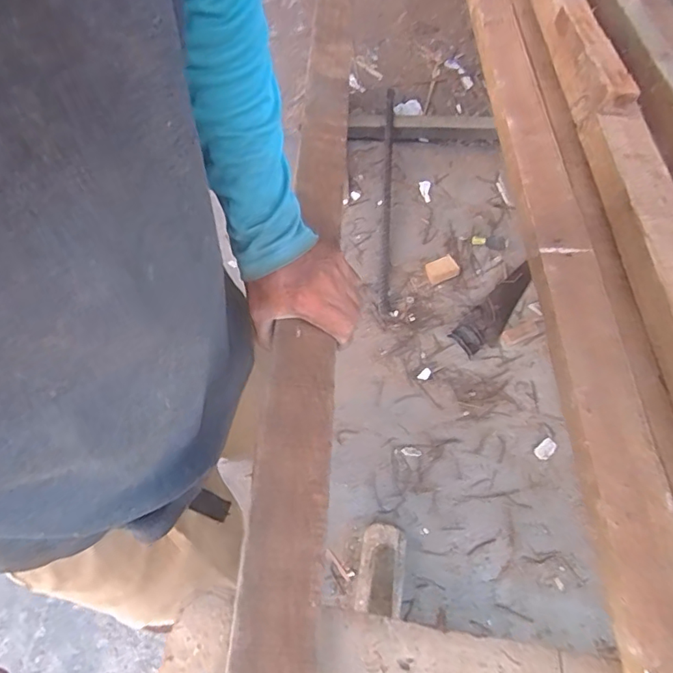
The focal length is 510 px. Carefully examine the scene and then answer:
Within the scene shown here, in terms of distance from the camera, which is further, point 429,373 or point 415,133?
point 415,133

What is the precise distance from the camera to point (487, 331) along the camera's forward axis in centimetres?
141.3

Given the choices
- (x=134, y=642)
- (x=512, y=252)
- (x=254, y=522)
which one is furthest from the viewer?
(x=512, y=252)

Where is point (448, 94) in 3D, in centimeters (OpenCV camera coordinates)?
(44.7, -97.1, 205.3)

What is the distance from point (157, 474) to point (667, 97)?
75.8 cm

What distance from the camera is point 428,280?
1521 mm

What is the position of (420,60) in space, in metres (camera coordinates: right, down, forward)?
(0.360, -1.191, 2.209)

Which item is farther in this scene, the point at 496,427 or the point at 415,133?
the point at 415,133

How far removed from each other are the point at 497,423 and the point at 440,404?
148 millimetres

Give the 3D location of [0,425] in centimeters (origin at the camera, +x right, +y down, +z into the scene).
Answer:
(-18.9, 5.0, 28.8)

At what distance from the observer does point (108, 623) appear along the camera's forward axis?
1.067 metres

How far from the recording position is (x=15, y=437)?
0.969ft

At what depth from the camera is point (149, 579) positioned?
51.0 centimetres

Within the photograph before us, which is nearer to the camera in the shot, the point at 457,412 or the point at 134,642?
the point at 134,642

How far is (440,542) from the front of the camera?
1128 mm

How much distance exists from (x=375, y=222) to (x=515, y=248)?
437mm

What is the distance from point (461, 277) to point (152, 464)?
127.4cm

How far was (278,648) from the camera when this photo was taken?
348 mm

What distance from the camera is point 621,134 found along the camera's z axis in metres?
0.588

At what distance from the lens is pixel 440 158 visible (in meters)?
1.865

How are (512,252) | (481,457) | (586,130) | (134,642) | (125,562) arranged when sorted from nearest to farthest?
(125,562) → (586,130) → (134,642) → (481,457) → (512,252)

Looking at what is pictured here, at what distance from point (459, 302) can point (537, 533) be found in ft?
2.105

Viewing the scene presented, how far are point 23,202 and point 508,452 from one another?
1.231 meters
